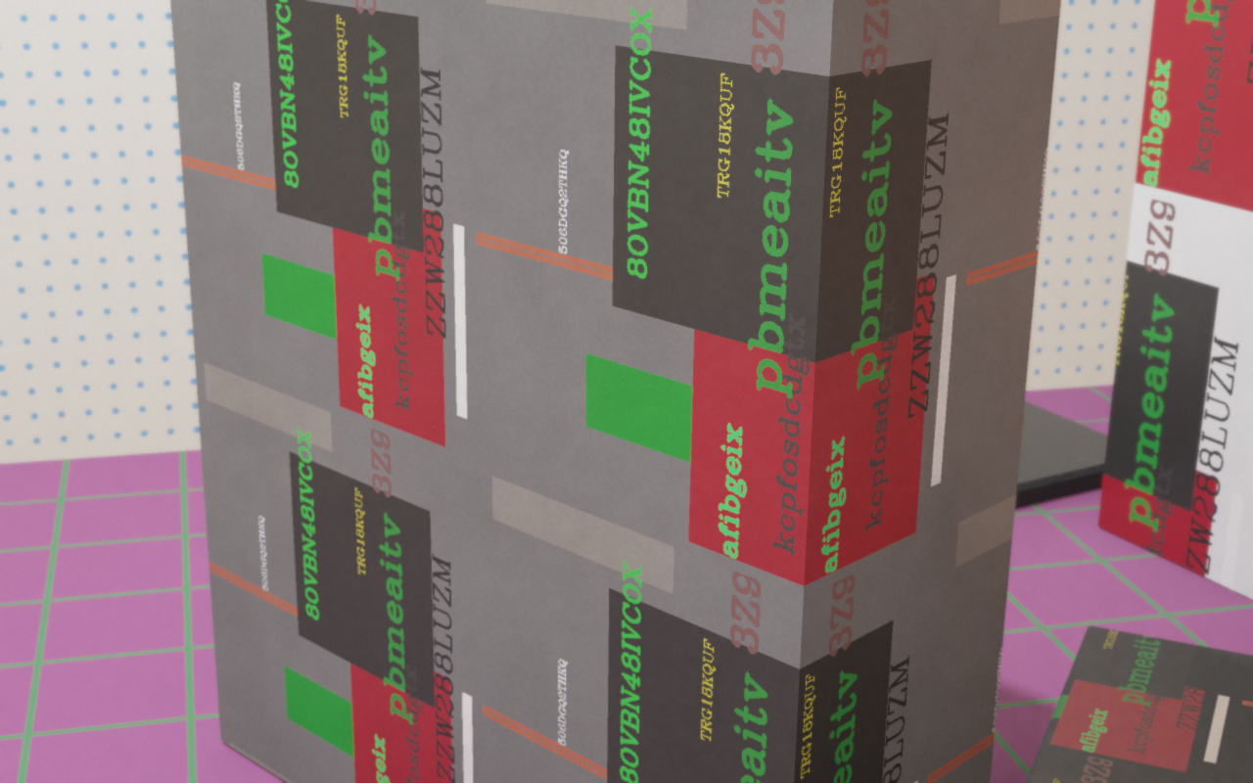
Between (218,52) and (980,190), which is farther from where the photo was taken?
(218,52)

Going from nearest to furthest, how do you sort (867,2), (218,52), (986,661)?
(867,2) < (986,661) < (218,52)

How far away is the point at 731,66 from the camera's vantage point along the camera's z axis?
26.1cm

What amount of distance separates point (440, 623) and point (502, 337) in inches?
2.57

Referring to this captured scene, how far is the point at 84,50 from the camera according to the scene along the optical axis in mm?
853

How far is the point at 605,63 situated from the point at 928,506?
9.1 cm

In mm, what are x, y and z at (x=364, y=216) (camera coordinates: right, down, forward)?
(-49, -33, 332)

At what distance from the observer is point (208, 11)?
35.2 cm

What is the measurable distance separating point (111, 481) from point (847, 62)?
0.385 metres

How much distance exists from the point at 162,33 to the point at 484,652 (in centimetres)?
60.2

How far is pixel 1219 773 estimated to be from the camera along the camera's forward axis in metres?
0.335

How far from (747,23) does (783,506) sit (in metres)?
0.074

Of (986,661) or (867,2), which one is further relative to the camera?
(986,661)

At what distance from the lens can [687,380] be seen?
0.926 ft

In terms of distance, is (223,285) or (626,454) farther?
(223,285)

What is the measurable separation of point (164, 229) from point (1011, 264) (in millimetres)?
665

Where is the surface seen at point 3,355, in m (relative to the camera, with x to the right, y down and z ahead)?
(-0.314, -0.018, 0.889)

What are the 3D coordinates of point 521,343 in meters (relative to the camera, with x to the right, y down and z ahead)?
(-0.018, -0.008, 0.309)

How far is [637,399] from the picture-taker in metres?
0.291

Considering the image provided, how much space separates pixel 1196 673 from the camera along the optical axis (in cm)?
37.4

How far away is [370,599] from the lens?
1.179 feet

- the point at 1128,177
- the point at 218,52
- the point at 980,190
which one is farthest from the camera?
the point at 1128,177

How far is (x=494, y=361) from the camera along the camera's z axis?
315mm
